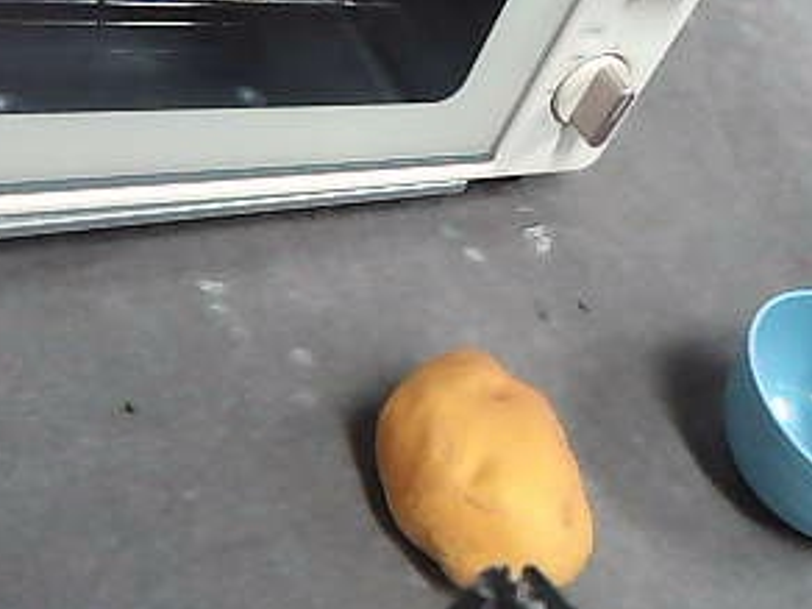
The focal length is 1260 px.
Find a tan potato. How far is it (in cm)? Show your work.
Position in the image: (479, 476)
Opposite edges: (390, 507), (569, 447)
Apparent size = √((569 − 390)² + (507 − 447)²) = 189 px
Physical size ≈ 6.6 cm
Depth = focal length × physical size / apparent size = 1260 × 6.6 / 189 = 44.0 cm
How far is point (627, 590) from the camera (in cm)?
47.7
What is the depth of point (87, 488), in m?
0.408
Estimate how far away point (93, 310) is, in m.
0.455
